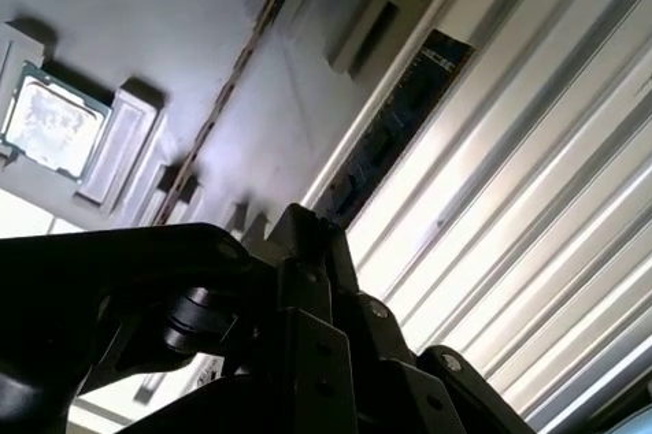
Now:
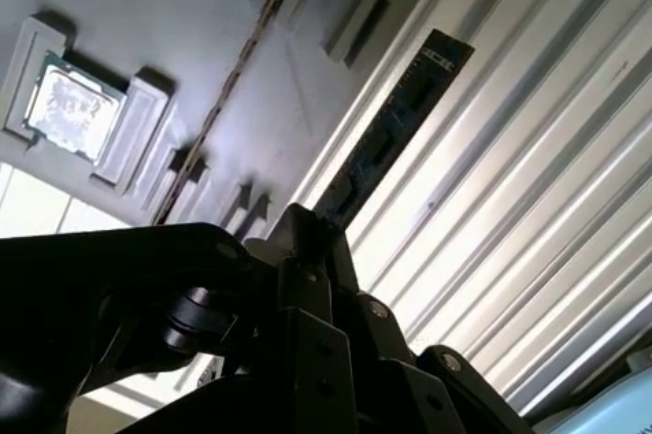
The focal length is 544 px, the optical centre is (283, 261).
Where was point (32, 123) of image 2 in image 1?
[9, 139]
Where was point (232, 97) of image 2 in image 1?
[226, 111]
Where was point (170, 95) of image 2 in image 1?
[159, 108]
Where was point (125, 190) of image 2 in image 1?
[111, 210]
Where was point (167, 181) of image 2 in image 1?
[156, 201]
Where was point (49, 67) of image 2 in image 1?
[27, 79]
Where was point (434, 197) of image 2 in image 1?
[446, 214]
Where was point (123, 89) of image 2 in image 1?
[108, 102]
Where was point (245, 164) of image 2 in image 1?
[241, 181]
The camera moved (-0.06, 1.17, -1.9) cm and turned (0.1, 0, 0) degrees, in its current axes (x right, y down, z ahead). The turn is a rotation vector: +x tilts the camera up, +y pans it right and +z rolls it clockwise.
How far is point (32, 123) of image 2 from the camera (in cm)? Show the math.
Match in image 1: (9, 139)
Lens distortion: small
Corrected for the turn = (9, 139) rotated by (-0.1, 0, 0) degrees = (9, 140)
Shift in x = 9 - 32 = -23 px
Pixels from centre = 9 - 283 = -274 px
Depth = (focal length × move right - pixels from centre × move ahead) / shift = (544 × (-0.06) - (-274) × (-1.9)) / (-23) = (-32.64 - 520.6) / (-23) = -553.24 / (-23) = 24.1 cm
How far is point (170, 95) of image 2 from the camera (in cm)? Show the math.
Match in image 1: (159, 108)
Lens distortion: small
Corrected for the turn = (159, 108) rotated by (-0.1, 0, 0) degrees = (159, 109)
Shift in y = 109 - 95 = 14 px
Pixels from centre = 109 - 261 = -152 px
Depth = (focal length × move down - pixels from centre × move ahead) / shift = (544 × 1.17 - (-152) × (-1.9)) / 14 = (636.48 - 288.8) / 14 = 347.68 / 14 = 24.8 cm
